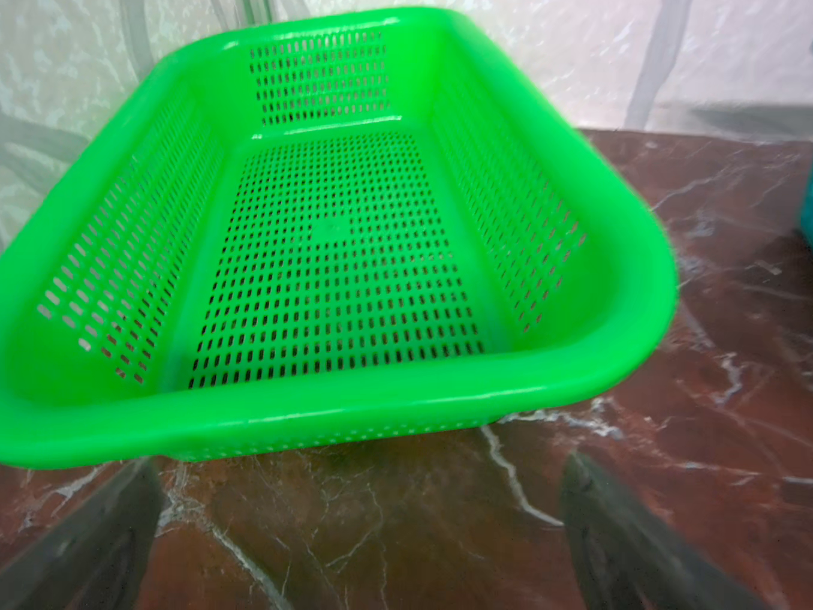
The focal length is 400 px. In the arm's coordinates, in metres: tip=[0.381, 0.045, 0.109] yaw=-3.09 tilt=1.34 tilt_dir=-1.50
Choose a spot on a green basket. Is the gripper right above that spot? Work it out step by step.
Green basket: at (337, 248)
Where the gripper would land: (382, 590)
Gap right in the picture ≈ -0.022 m
Gap up in the picture ≈ 0.186 m
Picture right, in the arm's axes = (cos(yaw), sin(yaw)) = (cos(-3.09), sin(-3.09)) = (-0.999, -0.052)
Picture up, in the arm's axes = (-sin(yaw), cos(yaw)) = (0.052, -0.999)
Move = gap right × picture right + gap up × picture up = -0.022 × (-0.999, -0.052) + 0.186 × (0.052, -0.999) = (0.032, -0.185) m
Target = tip + move = (0.381, 0.045) + (0.032, -0.185) = (0.413, -0.140) m
Length of the move = √(0.032² + (-0.185)²) = 0.188 m
Lined up (within 0.02 m)? 0.188 ≥ 0.02, so no
